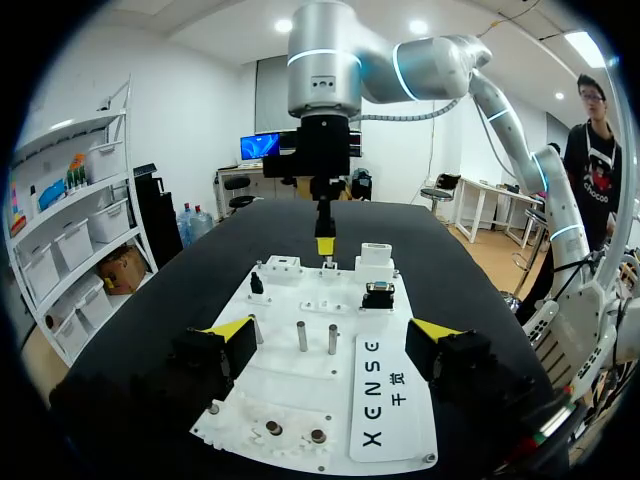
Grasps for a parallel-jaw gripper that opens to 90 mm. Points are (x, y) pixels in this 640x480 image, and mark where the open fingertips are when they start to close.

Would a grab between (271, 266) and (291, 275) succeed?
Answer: No

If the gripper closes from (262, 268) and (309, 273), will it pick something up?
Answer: Yes

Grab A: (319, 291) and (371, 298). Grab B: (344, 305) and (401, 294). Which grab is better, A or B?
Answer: B

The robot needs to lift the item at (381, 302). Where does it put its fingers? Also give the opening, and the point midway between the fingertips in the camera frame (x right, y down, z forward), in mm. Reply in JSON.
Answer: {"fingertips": [[345, 301], [409, 305]], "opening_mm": 83, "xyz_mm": [60, 75, 254]}

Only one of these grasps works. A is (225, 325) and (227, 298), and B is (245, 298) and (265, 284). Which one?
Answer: B

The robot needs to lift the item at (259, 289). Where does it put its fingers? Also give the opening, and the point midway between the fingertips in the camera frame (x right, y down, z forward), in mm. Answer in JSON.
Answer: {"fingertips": [[244, 288], [274, 295]], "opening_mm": 49, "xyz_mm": [-97, 65, 273]}

